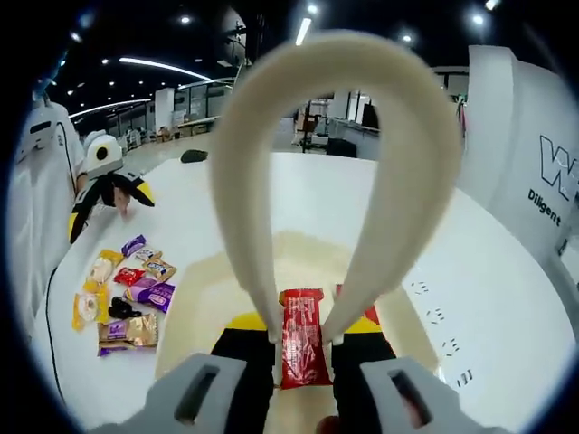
From where the picture was taken, the red foil-wrapped candy bar at (301,348) is about 0.08 meters away.
The distance between the camera and the shallow beige paper tray at (204,298) comes out to 0.15 meters.
Seen from the camera, the spot at (209,92) lies further off than the spot at (370,149) by about 2.24 meters.
The camera is separated from the spot at (360,143) by 2.26 meters.
The z-distance from the camera to the spot at (297,270) is 0.19 meters.
